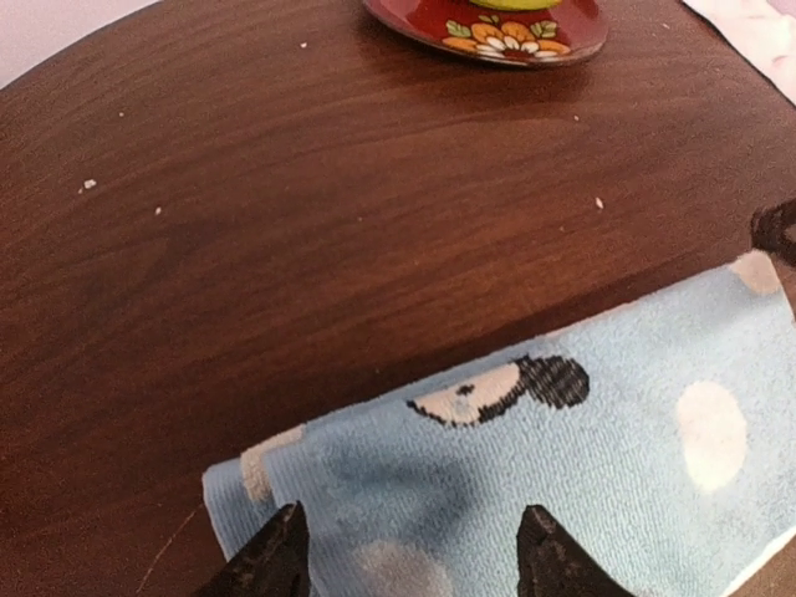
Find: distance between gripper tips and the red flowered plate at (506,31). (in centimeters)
About 24.5 cm.
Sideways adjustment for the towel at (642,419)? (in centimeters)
7.6 cm right.
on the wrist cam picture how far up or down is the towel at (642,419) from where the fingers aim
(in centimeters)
0.4 cm up.
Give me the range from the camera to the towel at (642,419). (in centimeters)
About 12.1 cm.
